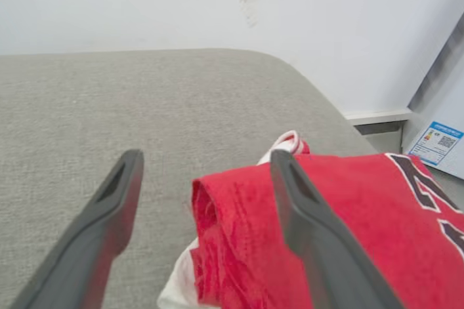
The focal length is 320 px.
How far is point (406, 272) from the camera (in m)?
0.149
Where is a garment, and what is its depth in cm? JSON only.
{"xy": [375, 224], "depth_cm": 16.5}
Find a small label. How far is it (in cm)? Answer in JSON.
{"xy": [436, 142], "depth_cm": 76.2}
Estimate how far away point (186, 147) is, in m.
0.254
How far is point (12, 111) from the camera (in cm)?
26.2
